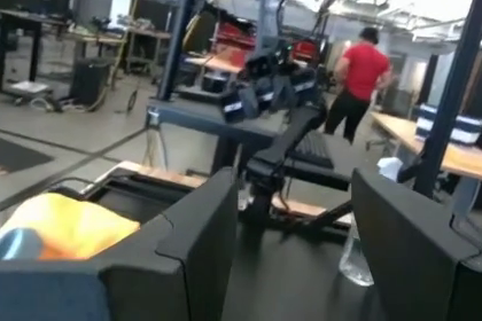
[request] How far apart are the jaw tips and the orange microfiber cloth located at x=79, y=228?
(A) 43.1 cm
(B) 22.8 cm
[reply] (A) 43.1 cm
